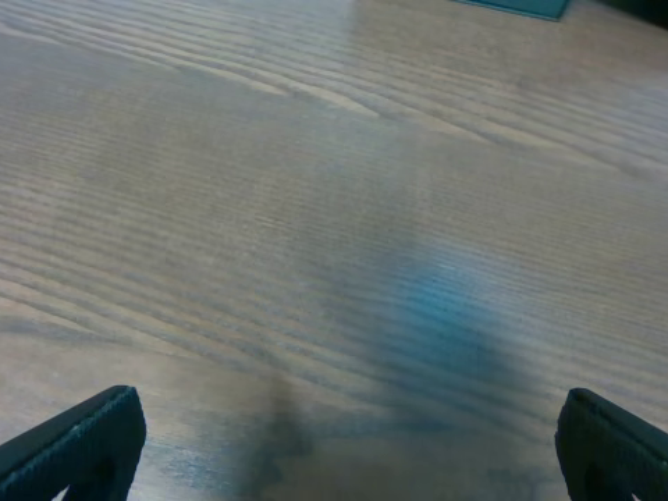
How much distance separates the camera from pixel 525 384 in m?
0.201

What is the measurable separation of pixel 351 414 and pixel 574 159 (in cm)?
21.8

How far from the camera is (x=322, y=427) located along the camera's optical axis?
18.5 centimetres

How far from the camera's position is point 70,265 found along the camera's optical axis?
21.7cm

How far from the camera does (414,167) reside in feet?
0.885

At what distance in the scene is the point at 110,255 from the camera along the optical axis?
0.222 meters

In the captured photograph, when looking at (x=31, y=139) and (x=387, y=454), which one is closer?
(x=387, y=454)

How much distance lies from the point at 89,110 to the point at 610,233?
0.316 meters

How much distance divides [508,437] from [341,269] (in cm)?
10.6

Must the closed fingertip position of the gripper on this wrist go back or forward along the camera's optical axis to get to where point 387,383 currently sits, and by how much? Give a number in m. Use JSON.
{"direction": "forward", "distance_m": 0.102}

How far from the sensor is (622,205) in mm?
267

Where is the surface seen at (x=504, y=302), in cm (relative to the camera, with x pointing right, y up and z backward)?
(8.6, -2.6, -22.4)

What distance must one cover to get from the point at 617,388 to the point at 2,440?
0.260m

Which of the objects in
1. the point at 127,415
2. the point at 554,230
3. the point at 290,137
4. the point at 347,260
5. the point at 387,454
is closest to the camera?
the point at 127,415

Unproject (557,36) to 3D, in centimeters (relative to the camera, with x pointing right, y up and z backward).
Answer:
(18.5, 17.6, -36.5)

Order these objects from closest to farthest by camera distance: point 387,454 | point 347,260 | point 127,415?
point 127,415 → point 387,454 → point 347,260

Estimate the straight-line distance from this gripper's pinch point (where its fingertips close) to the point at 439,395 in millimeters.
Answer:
114

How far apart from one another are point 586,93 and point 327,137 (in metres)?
0.202

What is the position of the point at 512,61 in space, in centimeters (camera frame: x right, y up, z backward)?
(13.7, 14.4, -33.9)

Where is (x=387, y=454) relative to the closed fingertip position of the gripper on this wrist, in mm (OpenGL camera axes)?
(20, -49, -86)

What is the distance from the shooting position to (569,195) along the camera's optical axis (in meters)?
0.268

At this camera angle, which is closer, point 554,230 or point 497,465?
point 497,465

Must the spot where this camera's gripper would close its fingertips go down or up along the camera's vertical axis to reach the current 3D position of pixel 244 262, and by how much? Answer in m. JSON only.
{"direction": "up", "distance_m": 0.028}

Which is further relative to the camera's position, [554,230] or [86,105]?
[86,105]

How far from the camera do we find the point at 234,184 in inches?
9.92

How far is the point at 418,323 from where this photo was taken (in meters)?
0.214

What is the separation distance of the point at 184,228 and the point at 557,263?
0.198m
